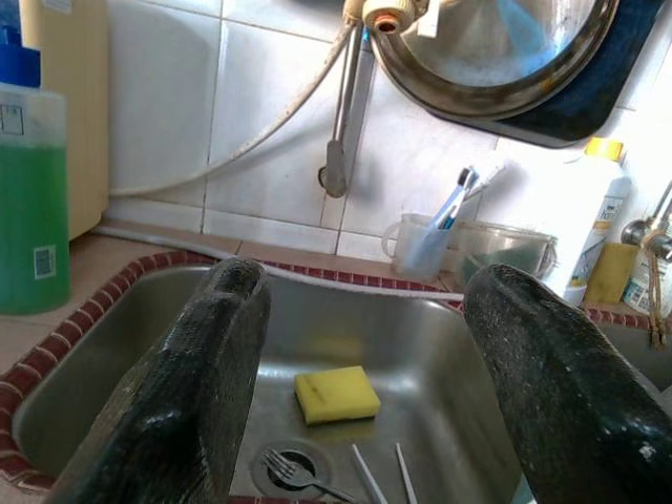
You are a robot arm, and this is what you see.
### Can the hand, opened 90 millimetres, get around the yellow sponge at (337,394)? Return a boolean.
true

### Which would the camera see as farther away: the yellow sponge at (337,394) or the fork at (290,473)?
the yellow sponge

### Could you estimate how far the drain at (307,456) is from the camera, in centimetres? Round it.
about 46 centimetres

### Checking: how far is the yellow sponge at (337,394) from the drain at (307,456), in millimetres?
about 84 millimetres

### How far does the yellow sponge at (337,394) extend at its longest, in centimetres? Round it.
about 10 centimetres

